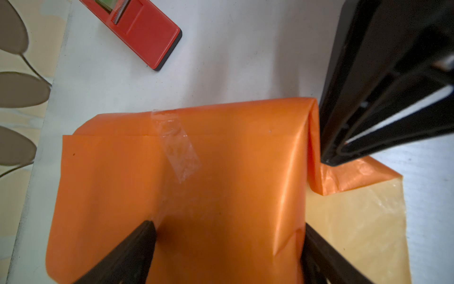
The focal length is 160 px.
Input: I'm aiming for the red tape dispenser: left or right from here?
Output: Left.
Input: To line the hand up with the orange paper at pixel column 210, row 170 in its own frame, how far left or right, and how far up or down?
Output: 0.8 cm left, 3.6 cm up.
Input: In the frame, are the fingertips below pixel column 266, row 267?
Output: No.
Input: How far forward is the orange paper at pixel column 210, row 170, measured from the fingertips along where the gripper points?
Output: About 0.9 cm.
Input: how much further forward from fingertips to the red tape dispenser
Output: About 14.5 cm.
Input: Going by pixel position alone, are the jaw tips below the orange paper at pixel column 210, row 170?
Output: Yes.
